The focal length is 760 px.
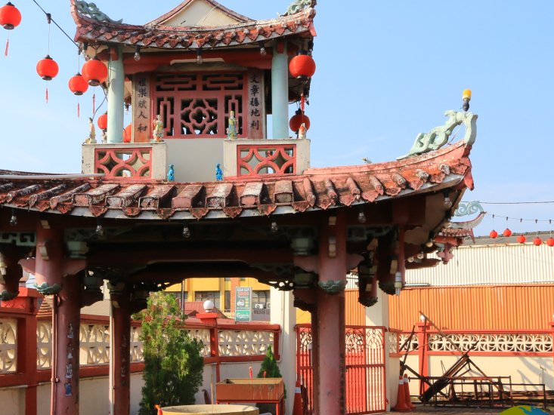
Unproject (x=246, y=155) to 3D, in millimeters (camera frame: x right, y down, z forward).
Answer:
(-351, -583, 8518)

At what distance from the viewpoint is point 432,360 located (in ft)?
89.0

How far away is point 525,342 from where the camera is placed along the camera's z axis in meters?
26.3

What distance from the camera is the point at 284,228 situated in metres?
7.63

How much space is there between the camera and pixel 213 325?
57.0 feet

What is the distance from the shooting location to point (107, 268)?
903 centimetres

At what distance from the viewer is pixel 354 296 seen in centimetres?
3497

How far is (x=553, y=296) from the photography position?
1283 inches

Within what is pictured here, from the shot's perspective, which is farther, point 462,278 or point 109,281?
point 462,278

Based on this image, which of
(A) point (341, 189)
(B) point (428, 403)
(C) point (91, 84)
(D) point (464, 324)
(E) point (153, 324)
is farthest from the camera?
(D) point (464, 324)

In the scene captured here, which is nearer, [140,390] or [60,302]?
[60,302]

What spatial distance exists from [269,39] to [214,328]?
9.52 meters

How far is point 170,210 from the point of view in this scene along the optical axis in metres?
6.96

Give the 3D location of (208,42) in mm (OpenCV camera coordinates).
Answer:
(-836, -2004, 9179)

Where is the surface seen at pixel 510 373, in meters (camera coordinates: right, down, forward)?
(7.98, 5.69, 26.45)

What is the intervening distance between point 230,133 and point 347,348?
1487cm

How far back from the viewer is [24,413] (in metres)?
9.97

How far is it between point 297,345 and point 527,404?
8590 mm

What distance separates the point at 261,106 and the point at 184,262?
7.45 ft

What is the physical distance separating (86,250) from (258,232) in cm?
178

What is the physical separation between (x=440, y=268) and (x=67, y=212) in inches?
1252

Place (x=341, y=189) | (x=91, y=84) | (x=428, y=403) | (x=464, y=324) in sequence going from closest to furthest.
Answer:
(x=341, y=189) < (x=91, y=84) < (x=428, y=403) < (x=464, y=324)
